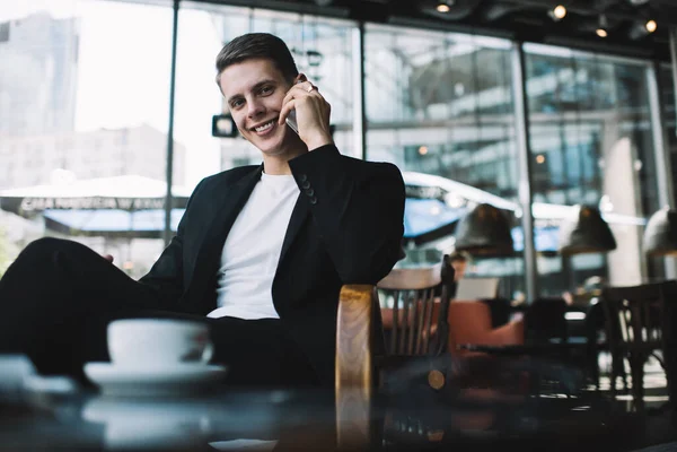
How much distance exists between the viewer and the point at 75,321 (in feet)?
1.82

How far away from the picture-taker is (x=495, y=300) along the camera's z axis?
623cm

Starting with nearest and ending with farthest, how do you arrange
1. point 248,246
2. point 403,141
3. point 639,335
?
point 248,246 < point 639,335 < point 403,141

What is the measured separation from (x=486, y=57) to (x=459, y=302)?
4352 millimetres

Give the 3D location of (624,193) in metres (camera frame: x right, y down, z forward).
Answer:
(4.07, -0.46, 8.98)

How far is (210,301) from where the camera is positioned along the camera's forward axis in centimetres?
119

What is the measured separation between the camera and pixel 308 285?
40.9 inches

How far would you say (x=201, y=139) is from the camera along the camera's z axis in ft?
22.1

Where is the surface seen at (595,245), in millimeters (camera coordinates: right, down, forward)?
(2534, 195, 6223)

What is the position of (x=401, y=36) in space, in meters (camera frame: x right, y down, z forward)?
(0.81, -2.44, 8.15)

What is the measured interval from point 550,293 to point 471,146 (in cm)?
235

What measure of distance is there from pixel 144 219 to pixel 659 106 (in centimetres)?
697

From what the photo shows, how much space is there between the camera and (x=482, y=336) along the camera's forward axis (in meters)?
5.46

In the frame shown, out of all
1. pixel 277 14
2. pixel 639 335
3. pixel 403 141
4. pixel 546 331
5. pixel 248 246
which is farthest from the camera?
pixel 403 141

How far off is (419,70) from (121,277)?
8.28m

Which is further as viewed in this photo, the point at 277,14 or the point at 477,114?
the point at 477,114

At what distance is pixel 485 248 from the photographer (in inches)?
247

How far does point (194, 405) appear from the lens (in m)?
0.36

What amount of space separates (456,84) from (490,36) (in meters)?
0.97

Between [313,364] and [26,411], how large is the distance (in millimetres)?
597

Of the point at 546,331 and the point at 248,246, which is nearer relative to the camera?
the point at 248,246

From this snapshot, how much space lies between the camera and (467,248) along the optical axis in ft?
20.5

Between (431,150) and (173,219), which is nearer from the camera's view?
(173,219)
